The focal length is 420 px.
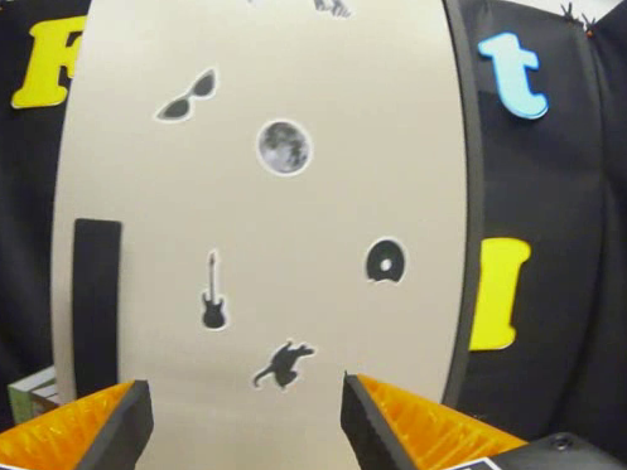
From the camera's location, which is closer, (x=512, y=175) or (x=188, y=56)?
(x=188, y=56)

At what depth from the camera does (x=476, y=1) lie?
92.0 cm

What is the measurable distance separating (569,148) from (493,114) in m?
0.255

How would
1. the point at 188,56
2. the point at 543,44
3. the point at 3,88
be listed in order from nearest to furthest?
the point at 188,56
the point at 3,88
the point at 543,44

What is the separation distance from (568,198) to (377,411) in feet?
3.435

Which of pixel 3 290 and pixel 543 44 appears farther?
pixel 543 44

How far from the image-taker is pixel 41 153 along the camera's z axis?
32.17 inches

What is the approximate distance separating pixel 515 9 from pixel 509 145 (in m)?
0.509

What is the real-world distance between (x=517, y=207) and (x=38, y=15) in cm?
146.9

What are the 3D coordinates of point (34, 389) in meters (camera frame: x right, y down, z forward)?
(-0.458, 0.323, 0.526)

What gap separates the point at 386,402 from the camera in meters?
0.132

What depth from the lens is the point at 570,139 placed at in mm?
918

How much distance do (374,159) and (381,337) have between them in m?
0.186

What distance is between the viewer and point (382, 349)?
0.369m

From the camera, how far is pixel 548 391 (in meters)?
0.941

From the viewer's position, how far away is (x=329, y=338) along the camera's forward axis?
349 millimetres

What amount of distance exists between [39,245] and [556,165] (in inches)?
53.02

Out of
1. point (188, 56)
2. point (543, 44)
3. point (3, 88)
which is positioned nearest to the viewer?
point (188, 56)

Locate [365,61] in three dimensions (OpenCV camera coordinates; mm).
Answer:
(57, -188, 356)

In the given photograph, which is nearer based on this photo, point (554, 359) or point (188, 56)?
point (188, 56)

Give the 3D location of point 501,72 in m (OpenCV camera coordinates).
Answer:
(0.520, -0.462, 0.908)

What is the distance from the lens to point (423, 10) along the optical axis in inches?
15.15

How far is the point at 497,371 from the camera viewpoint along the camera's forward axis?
938 mm
